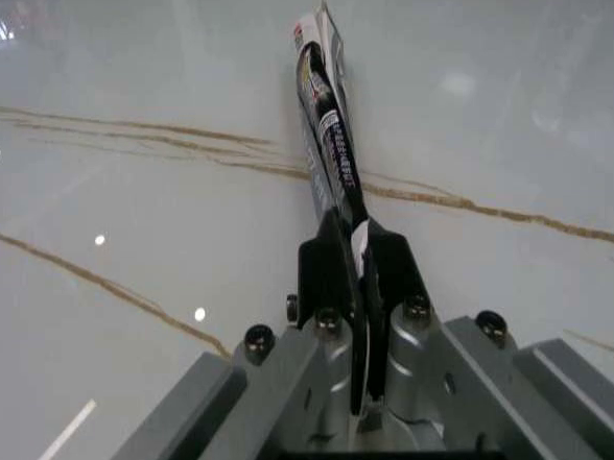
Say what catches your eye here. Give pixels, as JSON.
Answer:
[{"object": "wrapper", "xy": [326, 119]}]

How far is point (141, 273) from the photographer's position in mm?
136

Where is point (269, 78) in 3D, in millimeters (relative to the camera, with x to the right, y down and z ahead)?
(-25, -76, 223)

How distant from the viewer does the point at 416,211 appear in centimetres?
14.5

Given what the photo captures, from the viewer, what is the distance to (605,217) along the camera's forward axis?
0.14 m

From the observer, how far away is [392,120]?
0.19m

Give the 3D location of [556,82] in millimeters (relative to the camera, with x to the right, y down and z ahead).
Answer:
(148, -66, 196)

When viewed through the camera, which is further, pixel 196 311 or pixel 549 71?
pixel 549 71

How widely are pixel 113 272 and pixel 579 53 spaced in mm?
285

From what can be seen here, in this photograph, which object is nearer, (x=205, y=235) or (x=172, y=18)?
(x=205, y=235)

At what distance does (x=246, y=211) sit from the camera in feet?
0.50

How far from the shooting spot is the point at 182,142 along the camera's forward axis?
0.19m

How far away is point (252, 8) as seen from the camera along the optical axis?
0.993 feet

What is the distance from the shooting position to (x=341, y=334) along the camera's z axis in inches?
3.57

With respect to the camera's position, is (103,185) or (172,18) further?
(172,18)

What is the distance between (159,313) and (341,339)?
0.07 meters

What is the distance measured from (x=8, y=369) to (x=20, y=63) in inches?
9.53

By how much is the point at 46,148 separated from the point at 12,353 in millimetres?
111
